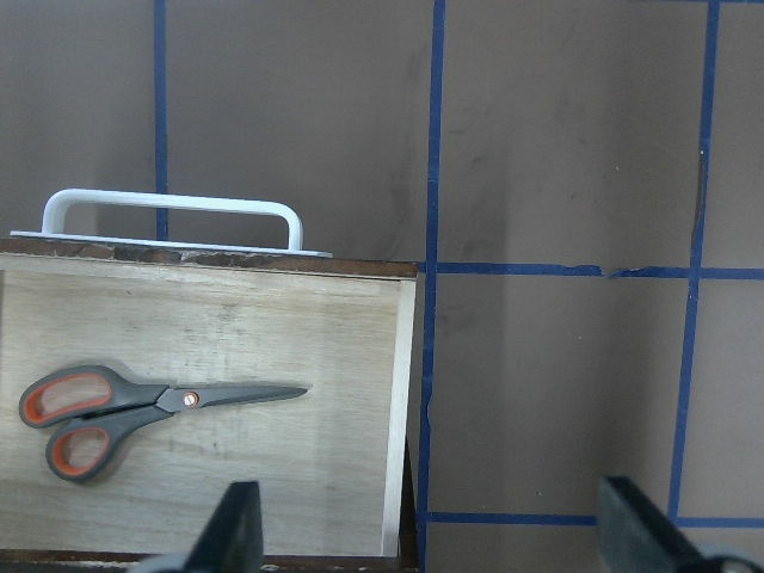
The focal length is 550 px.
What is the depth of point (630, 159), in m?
0.49
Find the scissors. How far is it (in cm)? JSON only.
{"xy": [104, 406], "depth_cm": 38.6}
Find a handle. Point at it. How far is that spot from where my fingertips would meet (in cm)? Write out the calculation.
Where the fingertips would meet: at (426, 490), depth ≈ 16.0 cm
Handle: at (80, 390), depth ≈ 38.9 cm
Forward = object depth - fingertip depth = 38.9 - 16.0 = 22.9 cm
Right of the fingertips ≈ -22.9 cm
Down from the fingertips ≈ 1.6 cm
Total distance = √(forward² + right² + down²) = √(22.9² + (-22.9)² + 1.6²) = 32.4 cm
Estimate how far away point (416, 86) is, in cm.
48.7
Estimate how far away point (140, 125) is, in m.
0.49
